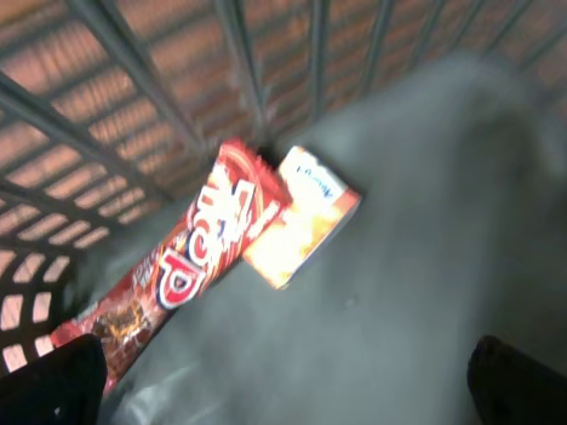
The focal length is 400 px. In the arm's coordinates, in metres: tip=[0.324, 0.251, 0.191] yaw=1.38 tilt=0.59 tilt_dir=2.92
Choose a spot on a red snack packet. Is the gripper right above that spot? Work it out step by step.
Red snack packet: at (242, 197)
Where the gripper would land: (278, 303)
Offset right in the picture ≈ -0.022 m
Offset up in the picture ≈ 0.063 m
Picture right, in the arm's axes = (cos(yaw), sin(yaw)) = (cos(1.38), sin(1.38)) = (0.190, 0.982)
Picture up, in the arm's axes = (-sin(yaw), cos(yaw)) = (-0.982, 0.190)
Move = offset right * picture right + offset up * picture up = -0.022 * (0.190, 0.982) + 0.063 * (-0.982, 0.190) = (-0.066, -0.010) m
New position = tip + move = (0.324, 0.251) + (-0.066, -0.010) = (0.258, 0.241) m
Distance to move = sqrt((-0.066)^2 + (-0.010)^2) = 0.067 m
Lined up (within 0.02 m)? 0.067 >= 0.02, so no
